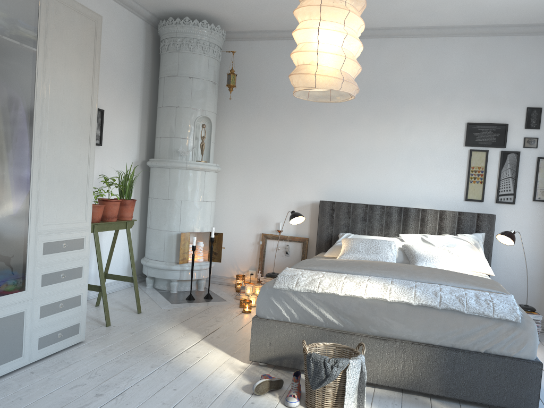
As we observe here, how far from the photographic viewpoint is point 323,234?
488 centimetres

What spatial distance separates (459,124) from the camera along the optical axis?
4629 mm

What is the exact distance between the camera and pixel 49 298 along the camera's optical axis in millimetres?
2854

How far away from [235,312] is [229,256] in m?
1.21

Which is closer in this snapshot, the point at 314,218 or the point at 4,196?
the point at 4,196

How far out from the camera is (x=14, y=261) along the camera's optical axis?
133 inches

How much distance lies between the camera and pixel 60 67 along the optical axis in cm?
278

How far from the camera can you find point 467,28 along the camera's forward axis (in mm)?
4505

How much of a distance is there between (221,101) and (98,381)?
353 cm

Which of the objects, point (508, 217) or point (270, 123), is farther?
point (270, 123)

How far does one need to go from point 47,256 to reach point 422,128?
362 cm

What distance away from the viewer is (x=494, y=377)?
2577 mm

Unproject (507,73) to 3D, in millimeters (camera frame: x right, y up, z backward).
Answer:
(2248, 1332, -4495)

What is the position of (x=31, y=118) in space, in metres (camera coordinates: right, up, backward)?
(-1.97, 0.77, -3.86)

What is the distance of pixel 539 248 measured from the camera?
4461 millimetres

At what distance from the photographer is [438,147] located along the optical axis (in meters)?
4.70

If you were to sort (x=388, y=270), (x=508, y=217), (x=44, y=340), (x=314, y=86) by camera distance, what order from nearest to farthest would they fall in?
1. (x=314, y=86)
2. (x=44, y=340)
3. (x=388, y=270)
4. (x=508, y=217)

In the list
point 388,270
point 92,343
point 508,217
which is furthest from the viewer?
point 508,217

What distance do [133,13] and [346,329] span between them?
12.1ft

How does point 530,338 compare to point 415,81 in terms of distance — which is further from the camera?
point 415,81

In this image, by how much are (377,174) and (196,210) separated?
1.89m

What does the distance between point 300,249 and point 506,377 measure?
279 cm

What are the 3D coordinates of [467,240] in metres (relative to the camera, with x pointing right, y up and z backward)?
(1.78, -0.25, -4.30)
